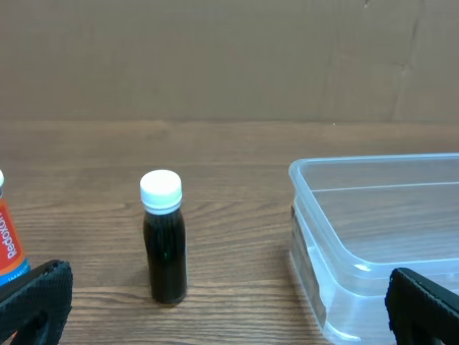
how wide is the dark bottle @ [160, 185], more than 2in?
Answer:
nope
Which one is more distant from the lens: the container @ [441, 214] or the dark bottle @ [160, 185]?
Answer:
The container is the more distant one.
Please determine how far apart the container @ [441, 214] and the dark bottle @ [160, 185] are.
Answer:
I'd say 31.1cm.
